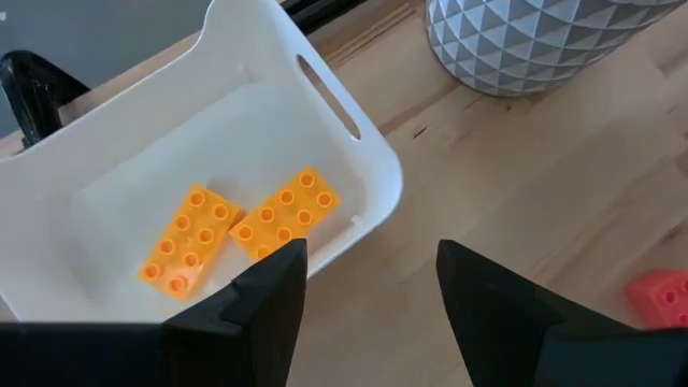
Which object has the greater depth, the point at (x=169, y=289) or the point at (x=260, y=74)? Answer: the point at (x=260, y=74)
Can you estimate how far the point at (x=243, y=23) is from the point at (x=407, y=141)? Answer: 5.1 inches
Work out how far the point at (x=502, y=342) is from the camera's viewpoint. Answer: 2.8 inches
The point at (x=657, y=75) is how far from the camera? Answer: 10.9 inches
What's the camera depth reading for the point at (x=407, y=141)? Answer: 9.9 inches
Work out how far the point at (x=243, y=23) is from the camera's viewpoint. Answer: 7.4 inches
